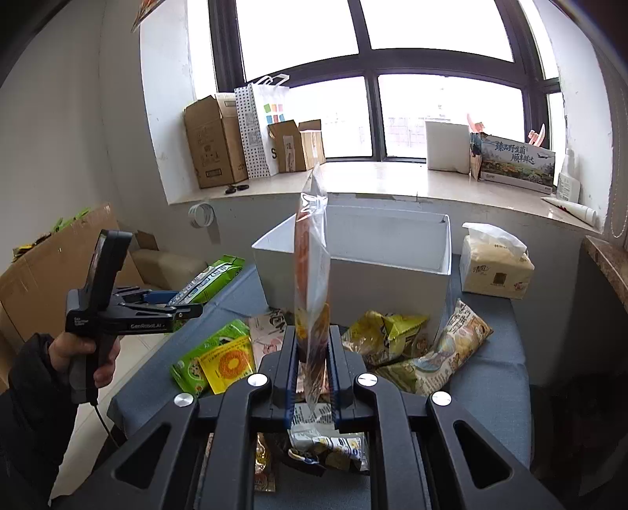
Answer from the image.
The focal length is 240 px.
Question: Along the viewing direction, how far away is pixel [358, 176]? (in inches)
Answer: 26.8 inches.

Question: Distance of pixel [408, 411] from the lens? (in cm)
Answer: 6.1 centimetres.

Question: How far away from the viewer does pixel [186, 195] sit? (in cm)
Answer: 90.6 centimetres.

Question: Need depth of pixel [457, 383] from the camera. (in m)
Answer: 0.238 metres.

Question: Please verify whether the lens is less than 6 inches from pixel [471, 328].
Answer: No.

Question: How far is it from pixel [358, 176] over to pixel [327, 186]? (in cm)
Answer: 13.8 centimetres.

